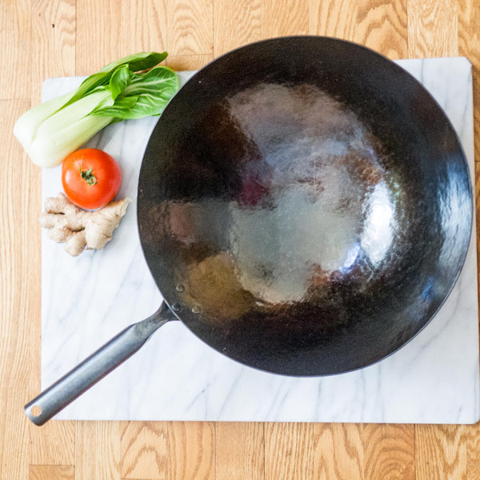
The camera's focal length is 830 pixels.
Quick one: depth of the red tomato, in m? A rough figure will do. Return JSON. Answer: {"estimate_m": 0.91}
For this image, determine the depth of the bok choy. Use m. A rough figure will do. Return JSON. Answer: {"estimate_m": 0.94}
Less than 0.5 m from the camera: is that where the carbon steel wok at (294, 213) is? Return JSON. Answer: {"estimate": false}
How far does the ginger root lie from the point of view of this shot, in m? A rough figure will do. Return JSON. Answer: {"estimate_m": 0.94}
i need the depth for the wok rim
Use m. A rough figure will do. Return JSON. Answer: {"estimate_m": 0.82}
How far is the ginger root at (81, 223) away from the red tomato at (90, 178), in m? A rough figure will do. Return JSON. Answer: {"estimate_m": 0.06}
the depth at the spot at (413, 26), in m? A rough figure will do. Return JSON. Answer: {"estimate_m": 0.96}
